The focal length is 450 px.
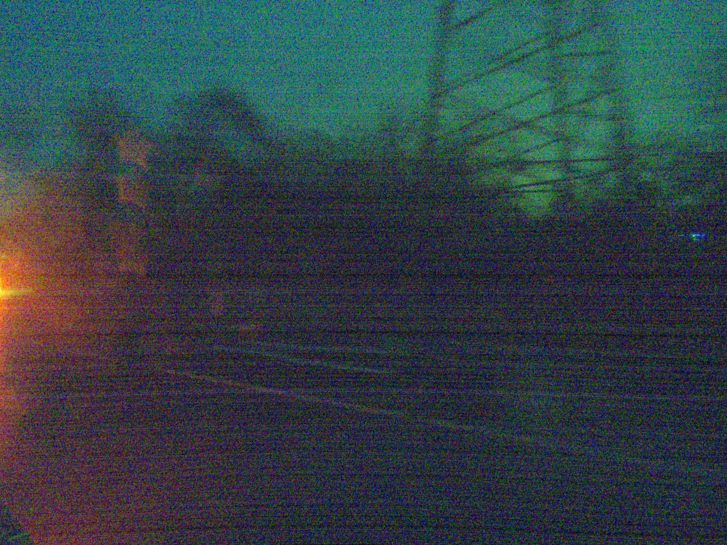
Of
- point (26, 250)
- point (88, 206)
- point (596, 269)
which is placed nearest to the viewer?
point (596, 269)

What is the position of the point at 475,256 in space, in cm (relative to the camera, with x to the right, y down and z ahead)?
(734, -104, 3030)

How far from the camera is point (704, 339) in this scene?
392 inches

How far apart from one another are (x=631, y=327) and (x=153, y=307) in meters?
18.5

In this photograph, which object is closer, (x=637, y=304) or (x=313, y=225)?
(x=637, y=304)

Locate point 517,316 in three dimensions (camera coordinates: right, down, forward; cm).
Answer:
(418, 116, 1259)

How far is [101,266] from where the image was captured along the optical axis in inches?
1119

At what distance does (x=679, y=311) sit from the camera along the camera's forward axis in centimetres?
1110

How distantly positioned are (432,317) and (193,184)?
15457 mm

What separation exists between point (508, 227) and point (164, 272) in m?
20.3

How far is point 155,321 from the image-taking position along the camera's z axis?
1541cm

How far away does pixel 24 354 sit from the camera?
868cm

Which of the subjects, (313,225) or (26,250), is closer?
(313,225)

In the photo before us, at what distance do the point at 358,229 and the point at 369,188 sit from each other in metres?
2.11

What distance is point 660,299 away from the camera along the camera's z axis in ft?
40.0

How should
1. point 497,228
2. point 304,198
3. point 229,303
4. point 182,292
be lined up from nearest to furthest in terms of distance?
point 229,303 → point 304,198 → point 182,292 → point 497,228

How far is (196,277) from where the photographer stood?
22320mm

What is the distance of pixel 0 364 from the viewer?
25.5 feet

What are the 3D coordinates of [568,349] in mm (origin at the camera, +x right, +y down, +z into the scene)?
(3906, 1435, 8903)

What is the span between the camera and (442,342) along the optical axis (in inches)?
384

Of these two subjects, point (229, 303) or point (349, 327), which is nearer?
point (349, 327)

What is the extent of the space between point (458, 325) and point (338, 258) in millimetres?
8115

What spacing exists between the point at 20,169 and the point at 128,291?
1512 inches
